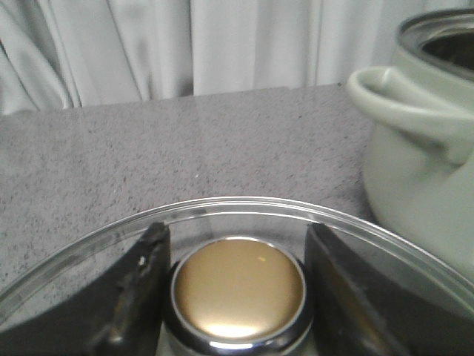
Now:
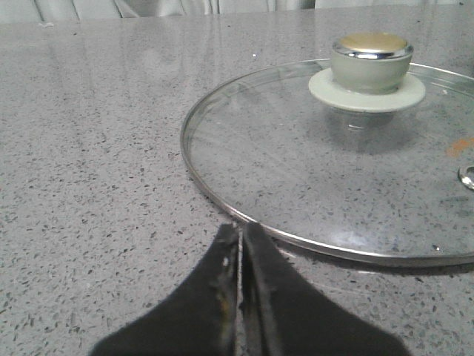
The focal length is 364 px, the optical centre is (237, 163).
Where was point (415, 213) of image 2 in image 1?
out of view
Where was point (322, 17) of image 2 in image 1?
[202, 111]
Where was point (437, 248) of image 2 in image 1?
out of view
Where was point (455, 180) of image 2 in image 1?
out of view
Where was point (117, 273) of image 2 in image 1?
out of view
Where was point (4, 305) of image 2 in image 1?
out of view
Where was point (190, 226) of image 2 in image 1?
out of view
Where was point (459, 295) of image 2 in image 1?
out of view
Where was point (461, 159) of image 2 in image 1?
out of view
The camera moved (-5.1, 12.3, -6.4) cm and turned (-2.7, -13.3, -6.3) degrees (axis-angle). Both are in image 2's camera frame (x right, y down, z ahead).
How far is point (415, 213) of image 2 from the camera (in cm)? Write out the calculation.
Same point in image 1: out of view, so can't triangulate
Depth ≈ 19.0 cm
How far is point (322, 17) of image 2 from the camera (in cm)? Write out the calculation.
Same point in image 1: (202, 111)
Lens distortion: small
With the camera's turn undone = (202, 111) rotated by (2.7, 13.3, 6.3) degrees = (294, 94)
Disparity in y = 94 - 17 = 77 px
Pixels from centre = 94 - 163 = -69 px
Depth = (focal length × move down - pixels from centre × move ahead) / disparity = (364 × 12.3 - (-69) × (-6.4)) / 77 = (4477.2 - 441.6) / 77 = 4035.6 / 77 = 52.4 cm
